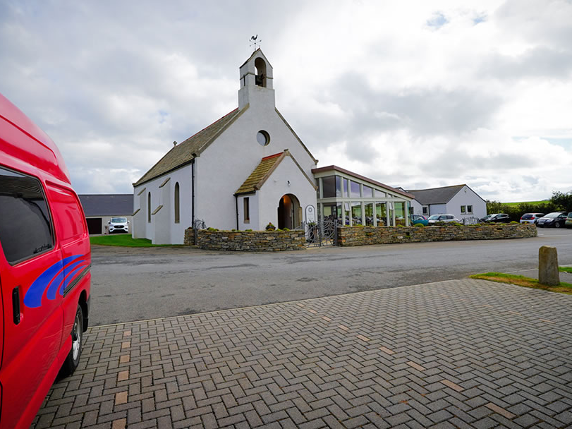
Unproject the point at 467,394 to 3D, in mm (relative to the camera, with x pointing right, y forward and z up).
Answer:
(1684, 3278, -1668)

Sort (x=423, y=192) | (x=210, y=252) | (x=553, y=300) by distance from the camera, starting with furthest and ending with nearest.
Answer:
(x=423, y=192) → (x=210, y=252) → (x=553, y=300)

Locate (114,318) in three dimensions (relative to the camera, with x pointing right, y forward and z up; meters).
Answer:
(-2.85, 5.79, -1.73)

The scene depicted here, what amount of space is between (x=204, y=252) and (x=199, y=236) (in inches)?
126

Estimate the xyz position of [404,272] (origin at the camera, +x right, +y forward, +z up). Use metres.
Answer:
(3.41, 10.15, -1.66)

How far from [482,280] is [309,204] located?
14263 mm

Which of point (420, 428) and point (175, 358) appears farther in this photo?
point (175, 358)

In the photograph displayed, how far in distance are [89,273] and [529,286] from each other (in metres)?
8.56

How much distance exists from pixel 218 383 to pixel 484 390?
2.56 metres

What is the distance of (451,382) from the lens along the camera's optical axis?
3.49 metres

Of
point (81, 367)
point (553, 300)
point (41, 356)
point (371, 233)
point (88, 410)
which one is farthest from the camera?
point (371, 233)

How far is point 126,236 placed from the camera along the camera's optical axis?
106ft

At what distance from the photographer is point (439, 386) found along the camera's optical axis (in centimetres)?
342

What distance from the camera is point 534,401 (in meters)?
3.14

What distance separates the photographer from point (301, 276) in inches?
374

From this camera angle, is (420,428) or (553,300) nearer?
(420,428)

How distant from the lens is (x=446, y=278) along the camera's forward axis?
9.17 metres

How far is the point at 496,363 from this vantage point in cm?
389

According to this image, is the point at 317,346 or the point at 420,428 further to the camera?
the point at 317,346

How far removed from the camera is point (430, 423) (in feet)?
9.35

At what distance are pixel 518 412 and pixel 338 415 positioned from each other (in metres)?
1.52

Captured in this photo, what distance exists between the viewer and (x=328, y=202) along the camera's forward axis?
2452cm

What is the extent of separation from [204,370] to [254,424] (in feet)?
3.79
